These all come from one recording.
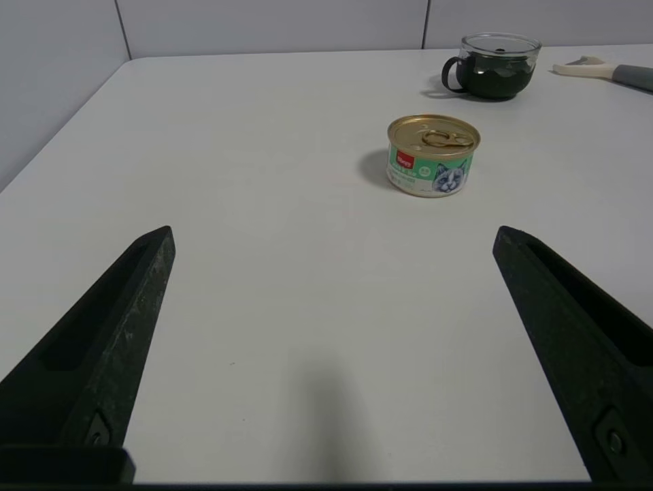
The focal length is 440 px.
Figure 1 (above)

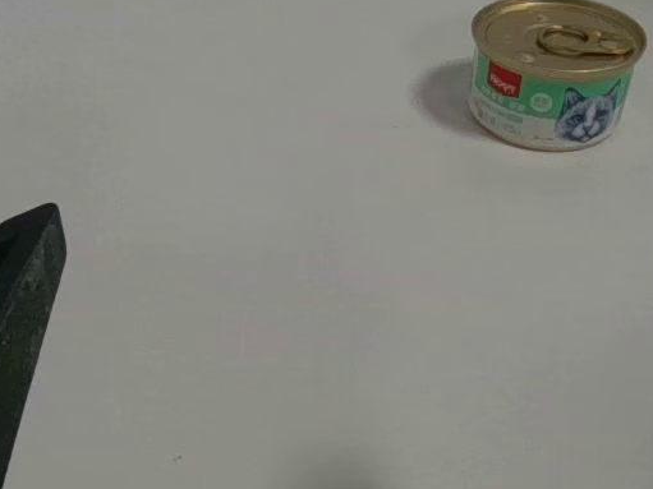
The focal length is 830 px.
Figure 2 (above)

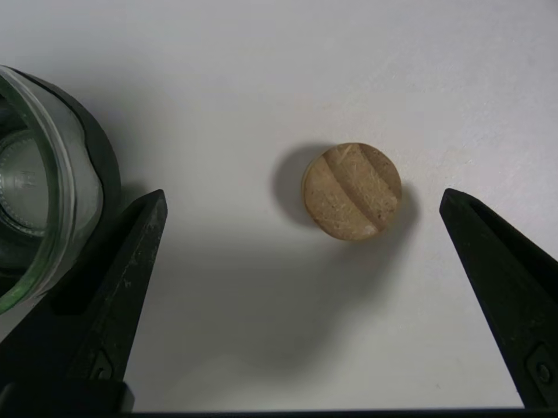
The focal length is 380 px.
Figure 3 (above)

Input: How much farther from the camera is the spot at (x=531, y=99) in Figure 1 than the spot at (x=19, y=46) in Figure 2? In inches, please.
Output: 2.4 inches
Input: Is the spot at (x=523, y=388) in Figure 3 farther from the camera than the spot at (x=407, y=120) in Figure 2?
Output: no
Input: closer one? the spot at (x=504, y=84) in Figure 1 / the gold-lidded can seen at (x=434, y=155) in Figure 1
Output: the gold-lidded can seen at (x=434, y=155) in Figure 1
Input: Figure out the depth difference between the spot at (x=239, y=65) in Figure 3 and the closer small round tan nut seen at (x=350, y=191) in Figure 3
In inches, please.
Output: 0.8 inches
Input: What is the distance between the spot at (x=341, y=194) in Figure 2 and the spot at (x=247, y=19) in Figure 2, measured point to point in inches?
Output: 6.0 inches
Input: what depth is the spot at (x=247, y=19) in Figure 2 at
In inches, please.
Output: 16.6 inches
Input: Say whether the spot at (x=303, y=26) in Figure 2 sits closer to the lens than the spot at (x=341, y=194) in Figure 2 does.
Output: no
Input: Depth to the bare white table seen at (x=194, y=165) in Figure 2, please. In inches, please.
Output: 13.0 inches
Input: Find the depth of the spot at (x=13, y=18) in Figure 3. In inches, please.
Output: 5.6 inches
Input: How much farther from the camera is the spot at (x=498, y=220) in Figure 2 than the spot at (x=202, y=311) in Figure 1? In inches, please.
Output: 2.1 inches
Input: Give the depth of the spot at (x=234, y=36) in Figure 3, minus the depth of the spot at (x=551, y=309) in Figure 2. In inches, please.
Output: -4.9 inches
